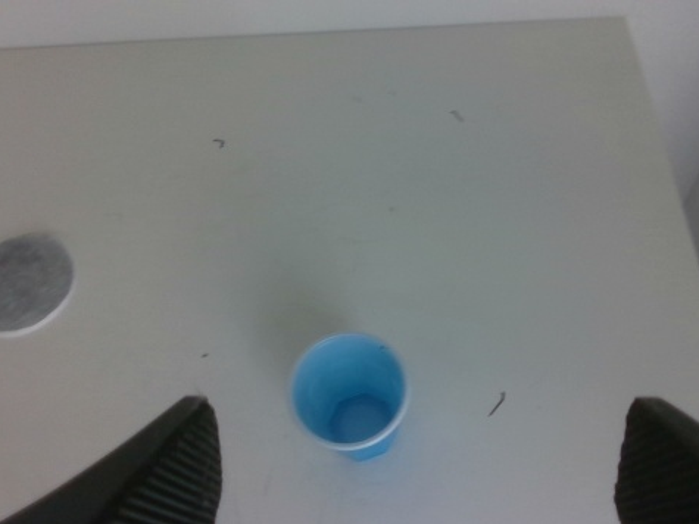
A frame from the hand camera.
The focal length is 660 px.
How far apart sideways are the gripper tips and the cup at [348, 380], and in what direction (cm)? left by 3.3
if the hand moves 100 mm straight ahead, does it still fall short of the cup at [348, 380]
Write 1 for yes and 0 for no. 1
